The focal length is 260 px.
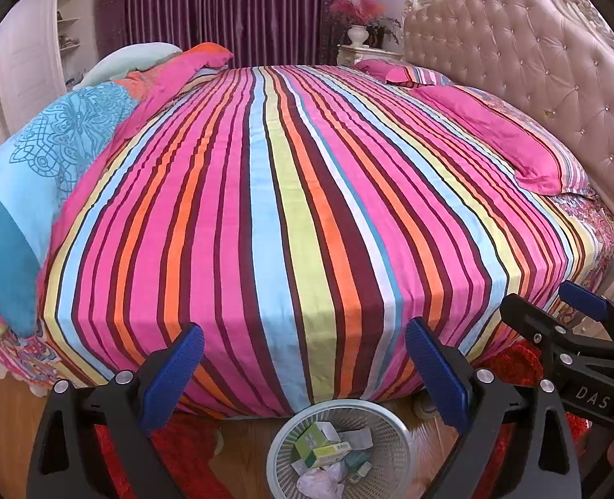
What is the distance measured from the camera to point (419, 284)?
0.245 metres

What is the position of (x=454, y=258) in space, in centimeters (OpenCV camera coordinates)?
(17.4, 1.0, 26.5)

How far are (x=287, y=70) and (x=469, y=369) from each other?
1448mm

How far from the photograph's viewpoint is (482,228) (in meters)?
0.296

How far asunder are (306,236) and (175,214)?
172 mm

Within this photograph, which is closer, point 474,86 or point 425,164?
point 425,164

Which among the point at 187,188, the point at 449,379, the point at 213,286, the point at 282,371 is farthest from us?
the point at 187,188

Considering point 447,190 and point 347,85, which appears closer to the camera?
point 447,190

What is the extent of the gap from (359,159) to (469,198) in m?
0.192

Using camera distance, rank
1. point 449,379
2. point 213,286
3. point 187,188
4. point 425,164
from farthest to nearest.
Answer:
point 425,164, point 187,188, point 213,286, point 449,379

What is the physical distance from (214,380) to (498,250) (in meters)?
0.401

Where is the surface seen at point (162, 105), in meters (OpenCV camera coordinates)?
(-0.434, -0.439, 0.594)

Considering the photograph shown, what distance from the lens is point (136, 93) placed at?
520mm

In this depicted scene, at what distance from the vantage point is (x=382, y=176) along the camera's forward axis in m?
0.364

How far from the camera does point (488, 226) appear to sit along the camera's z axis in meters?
0.300

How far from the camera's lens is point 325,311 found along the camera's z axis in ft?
0.750

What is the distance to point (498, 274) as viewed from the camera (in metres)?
0.257

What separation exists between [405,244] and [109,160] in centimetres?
60.6

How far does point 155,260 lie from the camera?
24.9 cm

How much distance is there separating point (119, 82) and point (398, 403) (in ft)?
4.056

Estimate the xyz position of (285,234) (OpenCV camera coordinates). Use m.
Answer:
(-0.023, -0.016, 0.274)

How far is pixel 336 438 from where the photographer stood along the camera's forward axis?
0.407 m
